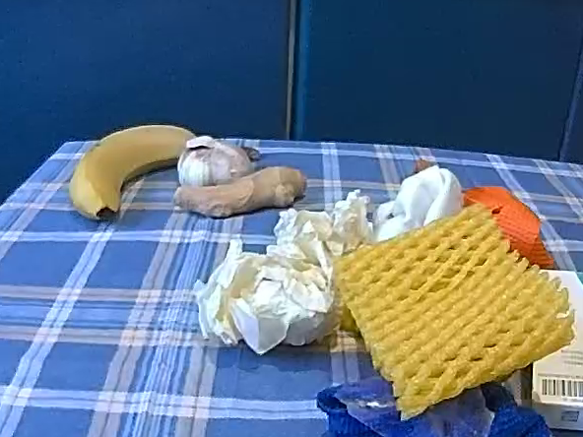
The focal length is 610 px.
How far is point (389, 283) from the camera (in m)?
0.243
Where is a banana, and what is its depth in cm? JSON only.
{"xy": [137, 150], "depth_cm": 45.1}
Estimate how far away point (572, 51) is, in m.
0.794
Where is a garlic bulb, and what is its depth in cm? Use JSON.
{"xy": [208, 162], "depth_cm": 42.2}
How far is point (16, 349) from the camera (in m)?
0.288
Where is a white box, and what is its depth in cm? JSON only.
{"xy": [580, 385], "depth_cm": 24.9}
